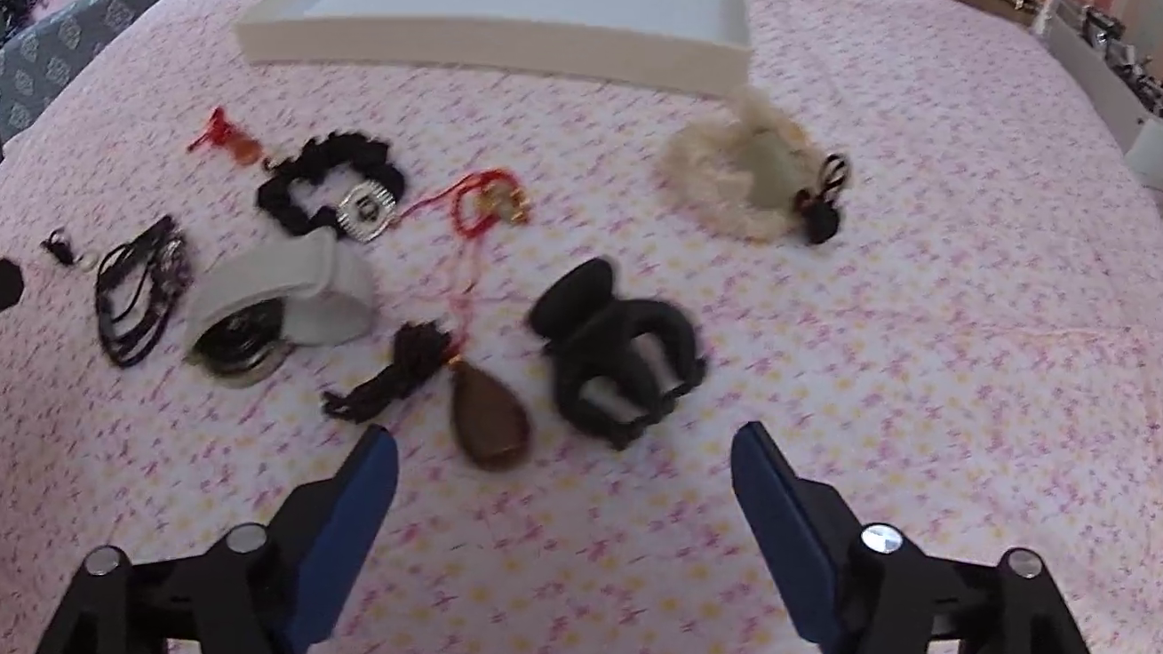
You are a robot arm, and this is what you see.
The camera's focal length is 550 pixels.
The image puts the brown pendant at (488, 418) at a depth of sixteen centimetres.
